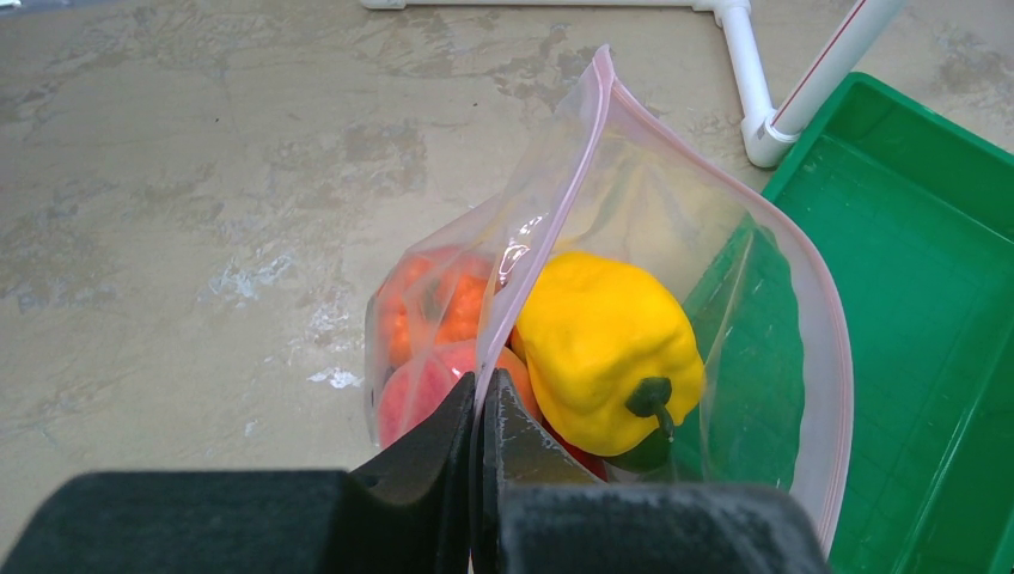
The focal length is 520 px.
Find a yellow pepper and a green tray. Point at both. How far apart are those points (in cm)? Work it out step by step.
Yellow pepper: pixel (603, 335), depth ~ 19.9 cm
Green tray: pixel (892, 185), depth ~ 46.9 cm
Offset in the image plane ~ 33.5 cm
Depth offset = 46.9 - 19.9 = 27.0 cm
Straight-line distance = sqrt(offset in the image plane**2 + depth offset**2) = sqrt(33.5**2 + 27.0**2) = 43.0 cm
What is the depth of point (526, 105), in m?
0.491
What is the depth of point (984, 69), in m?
0.526
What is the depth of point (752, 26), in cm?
53.7
